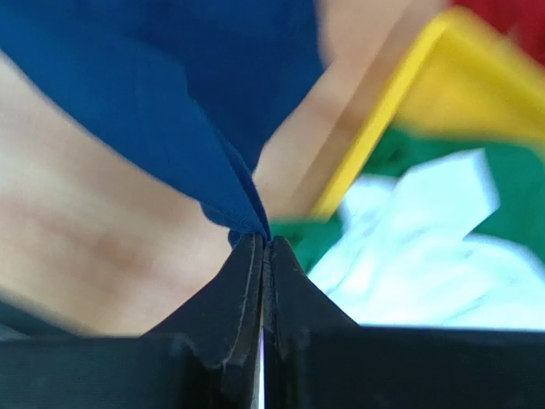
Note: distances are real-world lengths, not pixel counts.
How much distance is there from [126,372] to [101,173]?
1.245ft

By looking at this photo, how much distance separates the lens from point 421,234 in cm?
37.9

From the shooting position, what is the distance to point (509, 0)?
40.6cm

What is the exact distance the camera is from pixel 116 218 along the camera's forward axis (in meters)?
0.398

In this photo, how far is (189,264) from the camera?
415 mm

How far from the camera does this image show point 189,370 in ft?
0.131

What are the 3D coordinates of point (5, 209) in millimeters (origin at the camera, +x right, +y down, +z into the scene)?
(-206, 4, 382)

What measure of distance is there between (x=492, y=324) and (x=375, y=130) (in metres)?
0.166

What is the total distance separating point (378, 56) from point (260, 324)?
1.202ft

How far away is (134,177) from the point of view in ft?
1.297

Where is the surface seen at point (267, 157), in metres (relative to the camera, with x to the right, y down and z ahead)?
(-0.004, -0.039, 0.412)

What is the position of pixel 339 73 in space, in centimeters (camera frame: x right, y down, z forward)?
(5.5, -10.8, 41.2)

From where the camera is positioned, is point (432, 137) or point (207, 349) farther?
point (432, 137)

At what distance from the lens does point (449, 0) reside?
0.418 m

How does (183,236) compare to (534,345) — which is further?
(183,236)

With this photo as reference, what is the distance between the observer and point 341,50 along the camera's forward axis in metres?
0.409

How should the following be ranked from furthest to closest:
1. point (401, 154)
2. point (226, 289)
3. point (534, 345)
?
point (401, 154) → point (226, 289) → point (534, 345)

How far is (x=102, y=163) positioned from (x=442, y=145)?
26.9 centimetres

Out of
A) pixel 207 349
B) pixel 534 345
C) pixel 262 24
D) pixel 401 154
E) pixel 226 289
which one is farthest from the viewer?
pixel 401 154

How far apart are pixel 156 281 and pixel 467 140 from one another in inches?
10.92

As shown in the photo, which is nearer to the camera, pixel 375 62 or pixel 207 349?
pixel 207 349

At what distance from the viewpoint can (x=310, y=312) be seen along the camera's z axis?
8.8 centimetres

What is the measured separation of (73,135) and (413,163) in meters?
0.265
